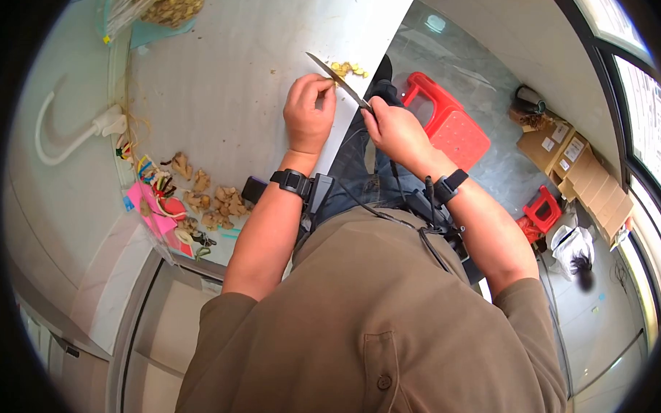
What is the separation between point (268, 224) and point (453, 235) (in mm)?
331

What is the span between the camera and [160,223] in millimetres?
589

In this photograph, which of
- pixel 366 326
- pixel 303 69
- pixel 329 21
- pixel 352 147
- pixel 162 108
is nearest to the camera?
pixel 366 326

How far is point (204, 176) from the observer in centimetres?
49.3

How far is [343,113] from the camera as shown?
0.40 m

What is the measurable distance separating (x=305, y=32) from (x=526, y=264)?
0.51 m

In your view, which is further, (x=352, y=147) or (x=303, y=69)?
(x=352, y=147)

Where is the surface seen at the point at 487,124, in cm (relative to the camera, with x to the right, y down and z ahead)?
(105.6, -56.0, 116.4)

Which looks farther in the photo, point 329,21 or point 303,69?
point 303,69

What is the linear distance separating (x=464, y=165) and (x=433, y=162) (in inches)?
27.64

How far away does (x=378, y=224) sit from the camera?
0.976ft

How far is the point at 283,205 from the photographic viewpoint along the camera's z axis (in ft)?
1.17

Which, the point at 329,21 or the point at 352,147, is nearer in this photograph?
the point at 329,21

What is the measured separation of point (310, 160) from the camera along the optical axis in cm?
38.2

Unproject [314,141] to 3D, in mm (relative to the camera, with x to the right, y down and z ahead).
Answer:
(-27, -108, 357)

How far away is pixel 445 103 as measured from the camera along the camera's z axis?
763 mm

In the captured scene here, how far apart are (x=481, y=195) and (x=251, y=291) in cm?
36.4

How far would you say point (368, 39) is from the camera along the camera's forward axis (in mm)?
304

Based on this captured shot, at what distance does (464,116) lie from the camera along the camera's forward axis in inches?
28.02

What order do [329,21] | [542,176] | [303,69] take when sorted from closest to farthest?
1. [329,21]
2. [303,69]
3. [542,176]

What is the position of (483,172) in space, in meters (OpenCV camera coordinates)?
(1.179, -0.261, 1.411)

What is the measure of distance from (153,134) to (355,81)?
51.6 centimetres

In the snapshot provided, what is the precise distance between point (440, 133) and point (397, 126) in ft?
1.93
